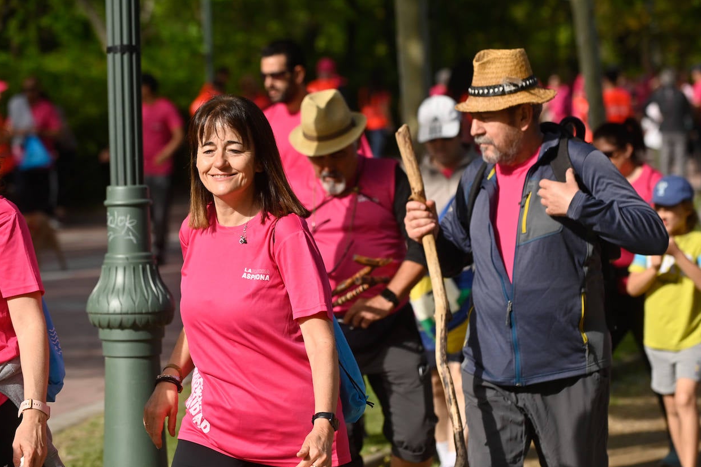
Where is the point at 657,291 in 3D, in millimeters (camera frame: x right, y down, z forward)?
(1697, 319, 12882)

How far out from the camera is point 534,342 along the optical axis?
27.0 feet

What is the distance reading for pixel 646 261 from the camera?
12491 mm

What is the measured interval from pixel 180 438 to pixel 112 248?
2772mm

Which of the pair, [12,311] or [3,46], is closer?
[12,311]

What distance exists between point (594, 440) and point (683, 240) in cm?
461

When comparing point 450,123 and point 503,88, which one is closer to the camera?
point 503,88

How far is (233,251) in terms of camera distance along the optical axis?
713 cm

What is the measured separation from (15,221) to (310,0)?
58.6m

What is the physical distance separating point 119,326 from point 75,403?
5867 millimetres

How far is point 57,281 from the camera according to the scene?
26.5 metres

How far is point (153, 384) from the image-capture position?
10.1 meters

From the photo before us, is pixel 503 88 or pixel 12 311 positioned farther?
pixel 503 88

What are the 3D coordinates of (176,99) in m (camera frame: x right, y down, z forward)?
(-4.15, -3.19, 55.55)

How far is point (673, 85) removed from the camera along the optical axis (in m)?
39.6

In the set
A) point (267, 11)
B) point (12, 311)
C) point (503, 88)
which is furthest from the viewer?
point (267, 11)

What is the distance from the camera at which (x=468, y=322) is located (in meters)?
9.01

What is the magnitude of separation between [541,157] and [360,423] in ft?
9.55

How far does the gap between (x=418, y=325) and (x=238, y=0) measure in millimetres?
53550

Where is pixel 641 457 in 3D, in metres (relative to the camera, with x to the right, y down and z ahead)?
(1.76, 1.35, 14.12)

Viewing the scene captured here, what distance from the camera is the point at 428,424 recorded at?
34.2 feet

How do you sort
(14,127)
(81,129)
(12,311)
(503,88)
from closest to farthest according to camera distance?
(12,311)
(503,88)
(14,127)
(81,129)

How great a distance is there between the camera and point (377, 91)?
4462cm
